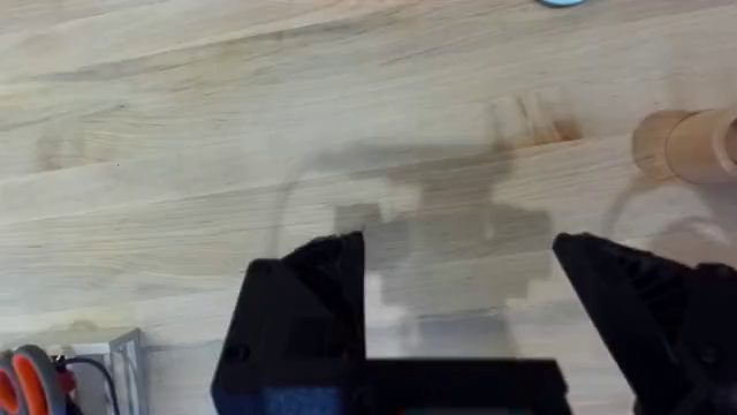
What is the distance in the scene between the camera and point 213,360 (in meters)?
0.41

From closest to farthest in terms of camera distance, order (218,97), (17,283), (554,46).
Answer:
(554,46) → (218,97) → (17,283)

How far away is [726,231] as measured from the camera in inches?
13.99

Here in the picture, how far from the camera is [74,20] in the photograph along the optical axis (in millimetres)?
402

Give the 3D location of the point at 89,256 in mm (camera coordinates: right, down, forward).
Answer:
(-272, 44, 413)

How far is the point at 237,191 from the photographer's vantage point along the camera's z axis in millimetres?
395

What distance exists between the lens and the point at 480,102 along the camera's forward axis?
369 mm

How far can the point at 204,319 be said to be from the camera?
0.41 metres

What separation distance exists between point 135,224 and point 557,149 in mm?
398

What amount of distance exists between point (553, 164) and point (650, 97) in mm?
96

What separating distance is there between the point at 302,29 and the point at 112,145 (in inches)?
8.44

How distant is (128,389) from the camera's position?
1.320 feet

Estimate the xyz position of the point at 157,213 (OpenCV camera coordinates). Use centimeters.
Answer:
(-20.0, 0.2, 40.4)

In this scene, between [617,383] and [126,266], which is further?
[126,266]

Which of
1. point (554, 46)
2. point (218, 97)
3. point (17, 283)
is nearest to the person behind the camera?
point (554, 46)

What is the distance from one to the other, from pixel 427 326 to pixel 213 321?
20.4 cm

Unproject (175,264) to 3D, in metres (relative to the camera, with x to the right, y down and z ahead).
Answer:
(-0.183, 0.051, 0.405)

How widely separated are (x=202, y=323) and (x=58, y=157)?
21.6cm

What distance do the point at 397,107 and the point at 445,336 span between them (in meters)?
0.21

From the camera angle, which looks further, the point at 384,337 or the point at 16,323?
the point at 16,323

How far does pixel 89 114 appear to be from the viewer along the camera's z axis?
0.41 meters

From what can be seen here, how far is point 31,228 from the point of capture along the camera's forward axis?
16.43 inches

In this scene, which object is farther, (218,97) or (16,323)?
(16,323)
